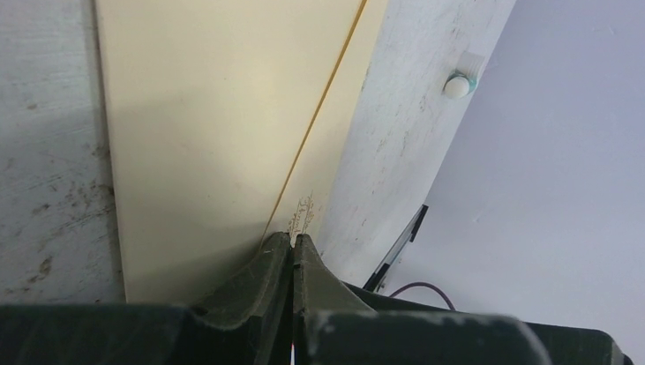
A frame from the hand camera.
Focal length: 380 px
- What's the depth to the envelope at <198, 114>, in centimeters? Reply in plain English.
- The depth of the envelope at <198, 114> is 8.1 centimeters.
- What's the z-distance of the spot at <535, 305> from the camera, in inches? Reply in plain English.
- From the viewpoint of this photo, the spot at <535, 305> is 29.0 inches away.
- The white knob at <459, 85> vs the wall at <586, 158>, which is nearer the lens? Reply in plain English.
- Measured from the camera, the closer of the white knob at <459, 85> and the wall at <586, 158> is the white knob.
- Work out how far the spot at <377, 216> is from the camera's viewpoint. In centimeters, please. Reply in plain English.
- The spot at <377, 216> sits 34.0 centimeters from the camera.
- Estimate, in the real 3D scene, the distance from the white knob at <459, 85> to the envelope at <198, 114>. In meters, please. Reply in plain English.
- A string stretched from the white knob at <459, 85> to the envelope at <198, 114> would measure 0.303 meters.
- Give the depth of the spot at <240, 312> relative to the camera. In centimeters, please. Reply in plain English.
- The estimated depth of the spot at <240, 312> from the camera is 7.2 centimeters.
